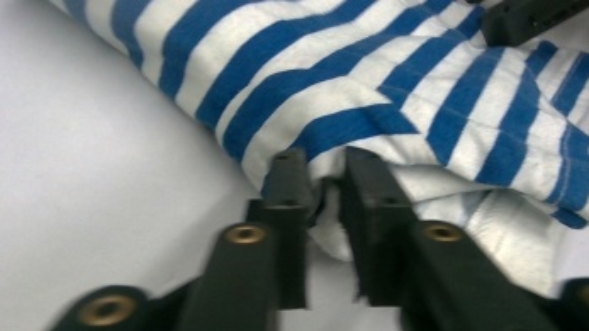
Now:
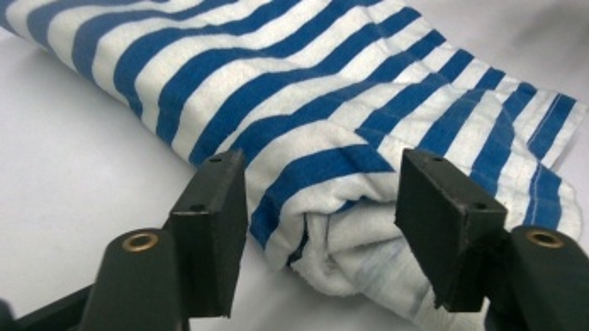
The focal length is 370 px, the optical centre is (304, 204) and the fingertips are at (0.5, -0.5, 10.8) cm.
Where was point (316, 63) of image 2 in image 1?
[331, 9]
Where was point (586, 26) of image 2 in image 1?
out of view
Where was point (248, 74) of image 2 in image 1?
[260, 22]
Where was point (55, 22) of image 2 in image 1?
out of view
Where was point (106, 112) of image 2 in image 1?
[102, 62]
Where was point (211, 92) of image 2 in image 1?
[220, 41]
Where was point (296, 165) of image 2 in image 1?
[316, 125]
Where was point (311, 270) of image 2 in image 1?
[327, 238]
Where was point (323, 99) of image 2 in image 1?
[341, 53]
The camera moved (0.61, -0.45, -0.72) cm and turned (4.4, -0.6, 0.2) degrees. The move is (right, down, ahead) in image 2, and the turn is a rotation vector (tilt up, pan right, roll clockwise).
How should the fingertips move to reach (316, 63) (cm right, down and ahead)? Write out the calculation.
In image 1: (331, 9)
Lens distortion: small, but there's too little parallax to triangulate reliably
Estimated depth ≈ 15.9 cm
Right of the camera = (x - centre x) · depth / focal length = (316 - 304) · 15.9 / 370 = 0.5 cm
Down from the camera = (y - centre y) · depth / focal length = (63 - 204) · 15.9 / 370 = -6.1 cm
From the fingertips = (right, down, depth) - fingertips = (0.5, -6.1, 15.9) - (0.5, -0.5, 10.8) = (0.0, -5.6, 5.1) cm
If I closed now, would that point be between the fingertips? no
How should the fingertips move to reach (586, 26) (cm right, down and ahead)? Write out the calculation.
In image 1: out of view, so can't triangulate
Estimated depth ≈ 22.7 cm
Right of the camera ≈ 17.5 cm
Down from the camera ≈ -11.0 cm
From the fingertips = (right, down, depth) - fingertips = (17.5, -11.0, 22.7) - (0.5, -0.5, 10.8) = (17.0, -10.5, 11.9) cm
If I closed now, would that point be between the fingertips? no
